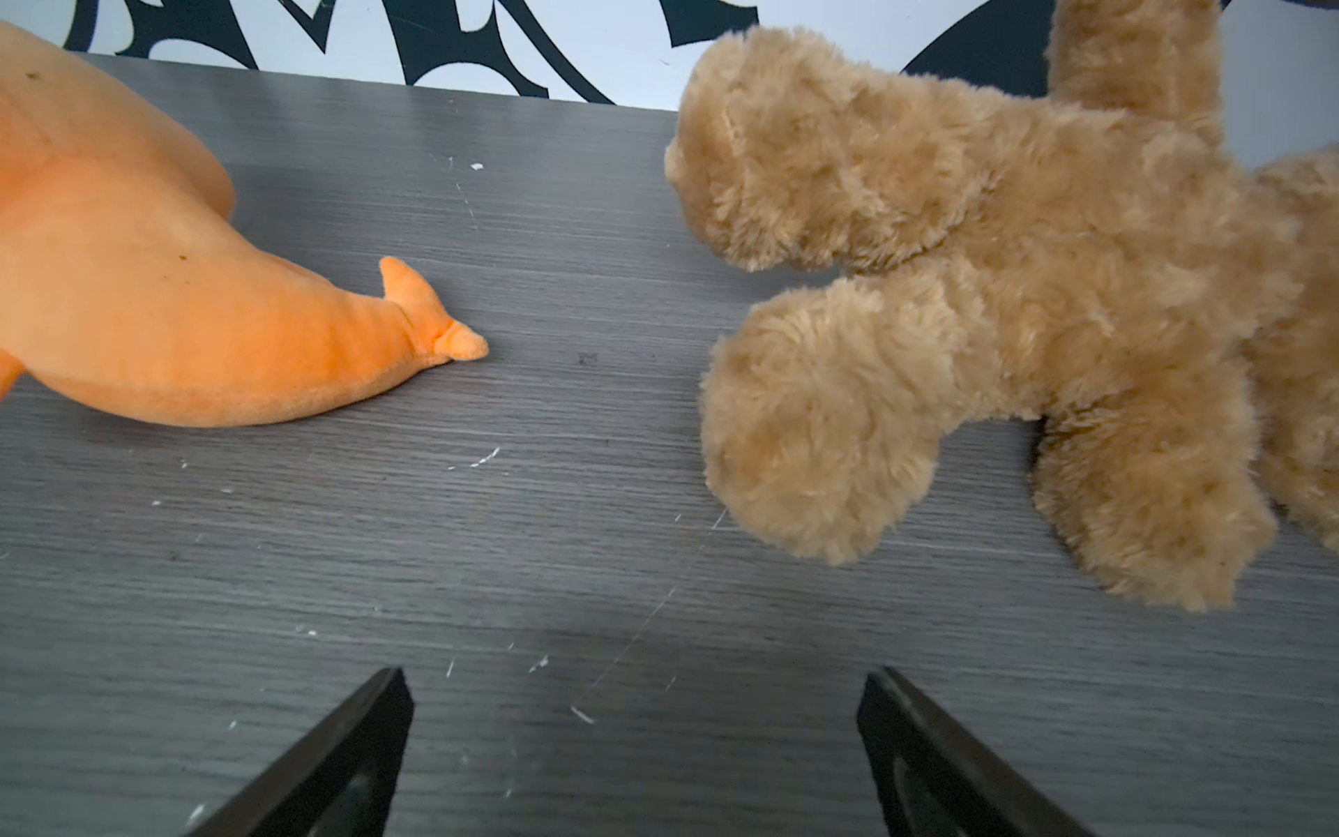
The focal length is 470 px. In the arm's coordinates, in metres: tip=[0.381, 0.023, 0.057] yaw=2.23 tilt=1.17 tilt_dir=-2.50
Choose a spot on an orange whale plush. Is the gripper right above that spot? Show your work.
Orange whale plush: at (164, 323)
Spot straight below the gripper: (643, 730)
Error right in the image ≈ -0.146 m
Error up in the image ≈ 0.089 m
Image right, in the arm's axes = (cos(yaw), sin(yaw)) = (cos(2.23), sin(2.23)) = (-0.612, 0.790)
Image up, in the arm's axes = (-sin(yaw), cos(yaw)) = (-0.790, -0.612)
Move = error right · image right + error up · image up = -0.146 · (-0.612, 0.790) + 0.089 · (-0.790, -0.612) = (0.019, -0.170) m
Target = tip + move = (0.381, 0.023) + (0.019, -0.170) = (0.400, -0.147) m
Distance to move = √(0.019² + (-0.170)²) = 0.171 m
Lined up (within 0.02 m)? 0.171 ≥ 0.02, so no
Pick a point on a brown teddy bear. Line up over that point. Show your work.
Brown teddy bear: at (1081, 274)
Spot straight below the gripper: (643, 730)
Error right in the image ≈ 0.134 m
Error up in the image ≈ 0.104 m
Image right, in the arm's axes = (cos(yaw), sin(yaw)) = (cos(2.23), sin(2.23)) = (-0.612, 0.790)
Image up, in the arm's axes = (-sin(yaw), cos(yaw)) = (-0.790, -0.612)
Move = error right · image right + error up · image up = 0.134 · (-0.612, 0.790) + 0.104 · (-0.790, -0.612) = (-0.164, 0.042) m
Target = tip + move = (0.381, 0.023) + (-0.164, 0.042) = (0.217, 0.065) m
Distance to move = √((-0.164)² + 0.042²) = 0.169 m
Already lined up (within 0.02 m)? 0.169 ≥ 0.02, so no
